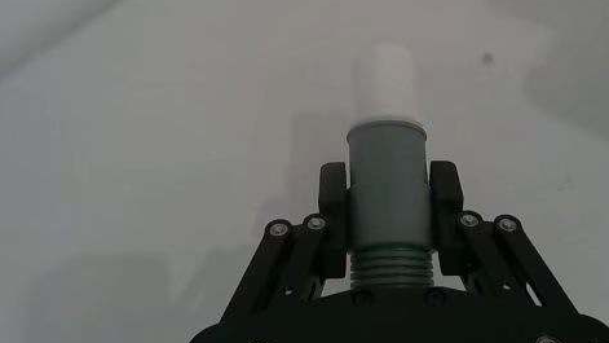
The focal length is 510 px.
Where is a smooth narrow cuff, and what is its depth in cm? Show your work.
Location: (385, 166)
Edge pixels: (388, 123), (390, 243)
Size in the image = sqrt((390 - 388)^2 + (243 - 123)^2) = 120 px
Physical size ≈ 3.6 cm
Depth = focal length * physical size / size in the image = 510 * 3.6 / 120 = 15.3 cm
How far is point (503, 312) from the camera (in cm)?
10.6
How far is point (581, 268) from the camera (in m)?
0.17
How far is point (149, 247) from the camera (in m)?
0.18
